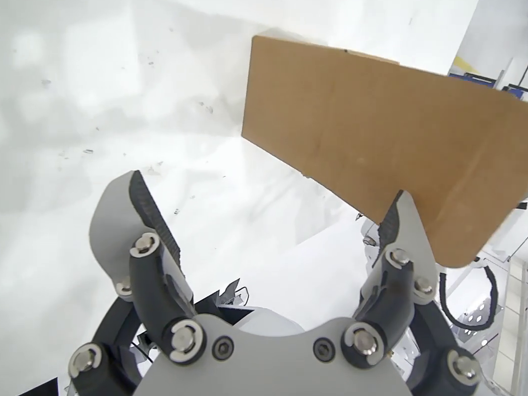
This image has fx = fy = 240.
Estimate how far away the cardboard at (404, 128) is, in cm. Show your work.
Physical span ≈ 17.5 cm
Endpoints: (261, 36), (518, 202)
Span in the image = √((518 − 261)² + (202 − 36)²) = 306 px
Depth = focal length × physical span ÷ span in the image = 240 × 17.5 ÷ 306 = 13.7 cm
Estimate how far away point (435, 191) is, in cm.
11.1
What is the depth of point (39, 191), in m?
0.130
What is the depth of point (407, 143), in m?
0.114
